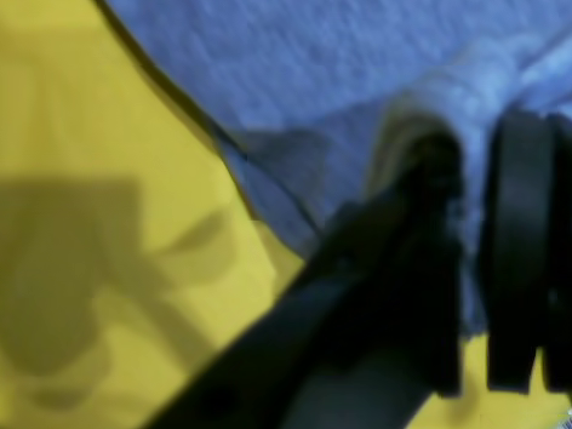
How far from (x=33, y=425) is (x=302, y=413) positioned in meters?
0.159

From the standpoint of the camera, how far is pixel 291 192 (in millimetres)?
217

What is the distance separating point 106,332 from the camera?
0.213 m

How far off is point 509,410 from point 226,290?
0.337 feet

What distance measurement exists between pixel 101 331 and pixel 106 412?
0.023 metres

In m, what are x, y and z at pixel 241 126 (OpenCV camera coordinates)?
(-0.012, -0.027, 0.216)

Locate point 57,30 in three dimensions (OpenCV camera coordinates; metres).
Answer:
(-0.062, -0.053, 0.218)

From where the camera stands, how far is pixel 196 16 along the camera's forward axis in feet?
0.712

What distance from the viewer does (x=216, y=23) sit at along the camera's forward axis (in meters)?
0.218

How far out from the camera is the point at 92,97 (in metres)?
0.217

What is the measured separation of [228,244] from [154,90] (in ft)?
0.169

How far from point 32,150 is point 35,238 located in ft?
0.081

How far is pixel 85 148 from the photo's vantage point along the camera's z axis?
0.710ft

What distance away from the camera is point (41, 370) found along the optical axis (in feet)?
0.691

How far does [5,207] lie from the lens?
213mm

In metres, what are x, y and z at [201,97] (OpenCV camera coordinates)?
(-0.023, -0.036, 0.216)

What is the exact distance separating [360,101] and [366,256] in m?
0.142

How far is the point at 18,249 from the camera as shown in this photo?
0.212 m
